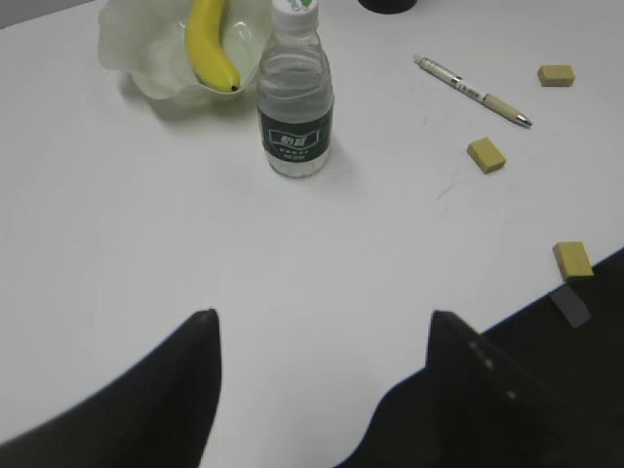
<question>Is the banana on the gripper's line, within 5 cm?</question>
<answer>No.</answer>
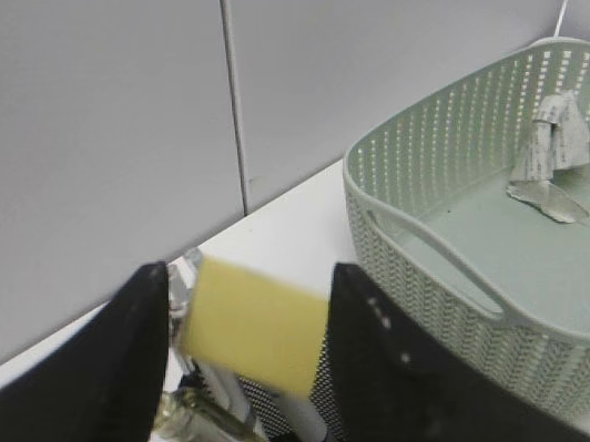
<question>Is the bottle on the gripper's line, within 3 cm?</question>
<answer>No.</answer>
